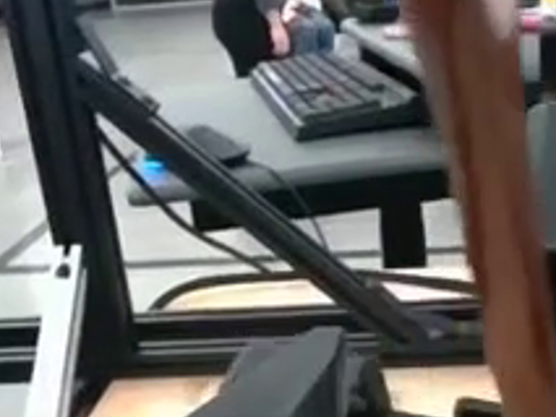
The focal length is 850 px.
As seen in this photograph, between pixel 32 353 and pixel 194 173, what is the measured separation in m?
0.200

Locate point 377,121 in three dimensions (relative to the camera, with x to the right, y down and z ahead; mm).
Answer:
(121, -104, 1012)

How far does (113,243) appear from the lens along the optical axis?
2.080ft

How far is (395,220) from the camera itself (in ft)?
3.093

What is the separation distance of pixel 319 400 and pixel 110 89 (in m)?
0.514

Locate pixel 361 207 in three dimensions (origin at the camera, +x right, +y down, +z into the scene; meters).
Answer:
(0.093, -0.002, 0.918)

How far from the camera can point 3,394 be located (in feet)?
2.248

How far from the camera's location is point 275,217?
23.43 inches

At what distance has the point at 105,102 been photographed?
1.915 ft

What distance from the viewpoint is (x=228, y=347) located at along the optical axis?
2.105ft

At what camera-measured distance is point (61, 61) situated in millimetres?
580

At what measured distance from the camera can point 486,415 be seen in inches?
7.05

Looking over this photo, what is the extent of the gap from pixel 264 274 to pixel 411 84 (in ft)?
1.234

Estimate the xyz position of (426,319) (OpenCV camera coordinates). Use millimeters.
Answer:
(112, 82, 623)

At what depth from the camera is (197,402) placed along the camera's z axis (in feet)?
1.999
